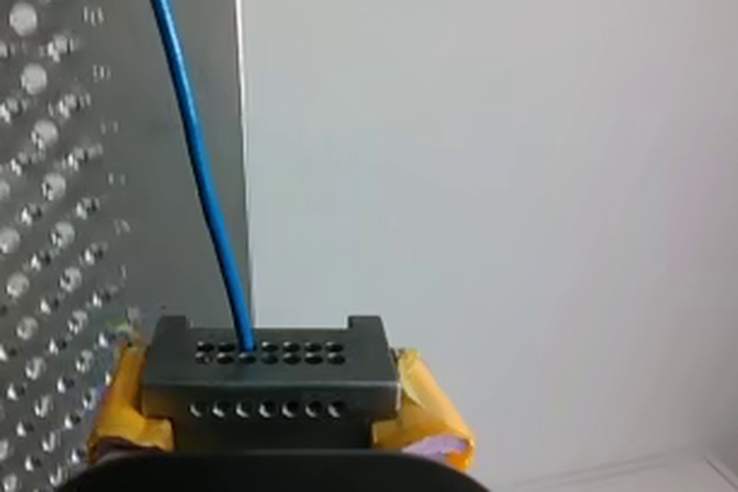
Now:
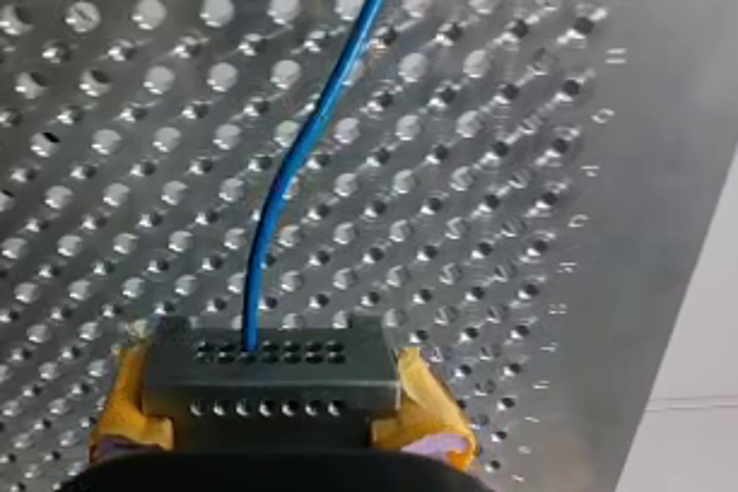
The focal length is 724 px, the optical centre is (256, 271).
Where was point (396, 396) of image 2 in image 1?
on the gripper
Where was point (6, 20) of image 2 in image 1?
out of view
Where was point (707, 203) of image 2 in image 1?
hidden
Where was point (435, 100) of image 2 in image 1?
[8, 395]
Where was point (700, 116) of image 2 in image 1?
hidden
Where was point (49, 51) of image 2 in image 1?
out of view
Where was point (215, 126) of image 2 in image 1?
out of view
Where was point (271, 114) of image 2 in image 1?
out of view
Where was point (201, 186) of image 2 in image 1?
out of view
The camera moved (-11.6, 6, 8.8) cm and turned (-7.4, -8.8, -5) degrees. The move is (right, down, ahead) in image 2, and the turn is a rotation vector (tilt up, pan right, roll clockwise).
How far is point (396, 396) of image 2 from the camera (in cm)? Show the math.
Same point in image 1: it moves with the camera, so can't triangulate
Depth ≈ 11.5 cm
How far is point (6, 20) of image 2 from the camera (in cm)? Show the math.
Same point in image 1: out of view, so can't triangulate
Depth ≈ 21.8 cm
